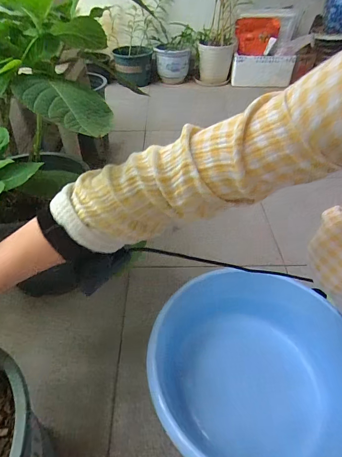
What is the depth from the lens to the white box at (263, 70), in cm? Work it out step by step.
Opposite edges: (231, 70), (292, 73)
Real size parallel to the image plane ≈ 32.1 cm
Size in pixels = √((292 − 231)² + (73 − 70)²) = 61 px
Focal length ≈ 300 px
Depth = focal length × real size ÷ size in pixels = 300 × 32.1 ÷ 61 = 157.9 cm
